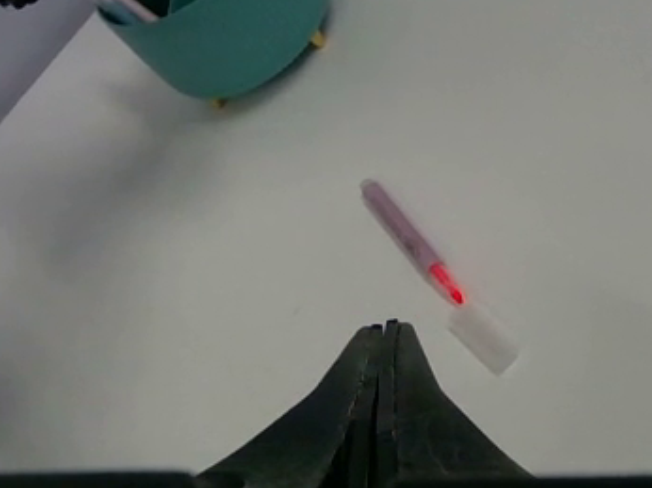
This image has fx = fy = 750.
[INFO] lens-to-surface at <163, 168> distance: 0.55 m.
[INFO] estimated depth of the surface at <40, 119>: 0.68 m.
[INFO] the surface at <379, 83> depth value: 0.48 m.
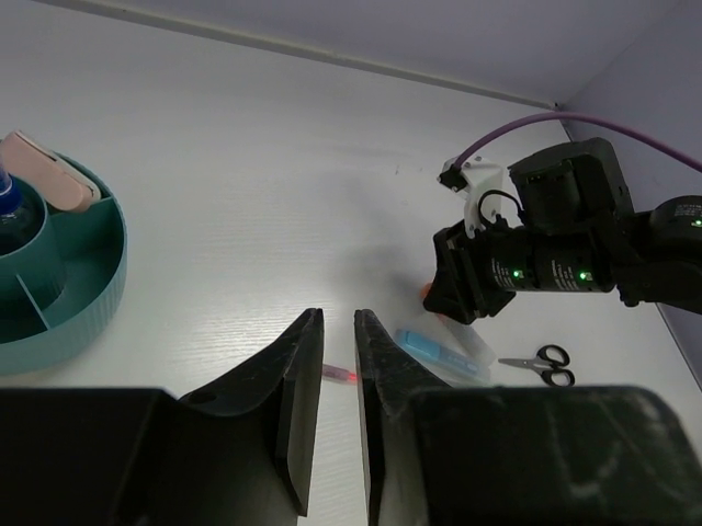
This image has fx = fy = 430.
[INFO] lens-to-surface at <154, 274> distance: 0.38 m.
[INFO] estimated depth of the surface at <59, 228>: 0.28 m.
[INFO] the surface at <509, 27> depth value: 0.70 m.
